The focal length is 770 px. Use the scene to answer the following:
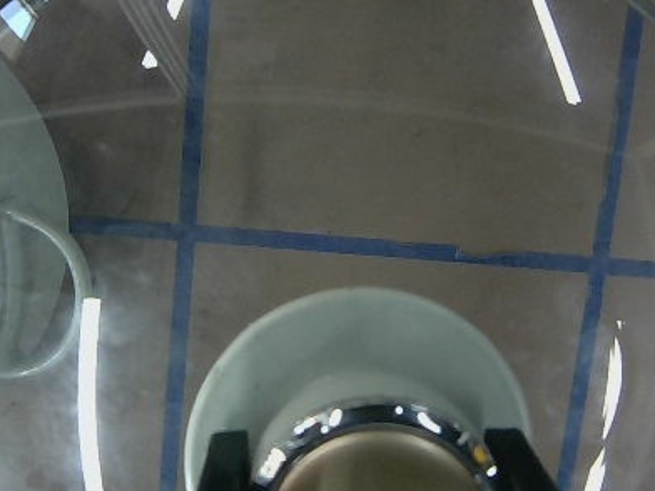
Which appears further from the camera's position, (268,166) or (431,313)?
(268,166)

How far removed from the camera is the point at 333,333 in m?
0.151

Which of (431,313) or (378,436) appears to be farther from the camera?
(431,313)

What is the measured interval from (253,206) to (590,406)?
0.231 meters

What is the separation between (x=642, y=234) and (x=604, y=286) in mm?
35

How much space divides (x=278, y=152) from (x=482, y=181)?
0.110 m

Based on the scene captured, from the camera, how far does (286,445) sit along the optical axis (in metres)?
0.133

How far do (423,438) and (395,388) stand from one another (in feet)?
0.043

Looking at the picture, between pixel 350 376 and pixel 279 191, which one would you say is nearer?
pixel 350 376

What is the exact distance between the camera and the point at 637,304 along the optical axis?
0.413 metres

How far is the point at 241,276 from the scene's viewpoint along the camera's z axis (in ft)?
1.324

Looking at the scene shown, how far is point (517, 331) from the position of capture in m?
0.443

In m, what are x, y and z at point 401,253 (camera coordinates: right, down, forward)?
(0.045, 0.004, 0.467)

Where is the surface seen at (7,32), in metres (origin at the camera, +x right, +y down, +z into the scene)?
(-0.075, -0.050, 0.176)

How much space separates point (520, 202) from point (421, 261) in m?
0.073

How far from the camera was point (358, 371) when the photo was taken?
0.490 feet

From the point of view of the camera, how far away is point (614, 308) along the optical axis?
0.419 metres

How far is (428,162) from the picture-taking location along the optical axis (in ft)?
1.330

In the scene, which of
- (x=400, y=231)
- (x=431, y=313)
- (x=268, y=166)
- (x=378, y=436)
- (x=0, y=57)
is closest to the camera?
(x=378, y=436)

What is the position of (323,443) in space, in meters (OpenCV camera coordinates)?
(-0.001, 0.033, 0.132)

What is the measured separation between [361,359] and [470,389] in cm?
2.2

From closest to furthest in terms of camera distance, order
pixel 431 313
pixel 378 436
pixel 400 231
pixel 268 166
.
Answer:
pixel 378 436 < pixel 431 313 < pixel 268 166 < pixel 400 231

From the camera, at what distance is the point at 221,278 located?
399 millimetres
